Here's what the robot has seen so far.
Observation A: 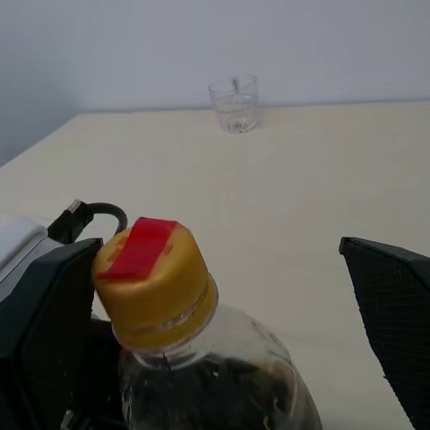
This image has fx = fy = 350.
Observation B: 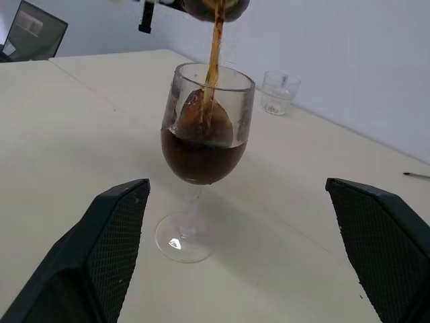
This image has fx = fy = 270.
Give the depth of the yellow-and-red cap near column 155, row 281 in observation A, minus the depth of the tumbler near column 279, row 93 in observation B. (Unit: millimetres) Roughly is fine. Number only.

-501

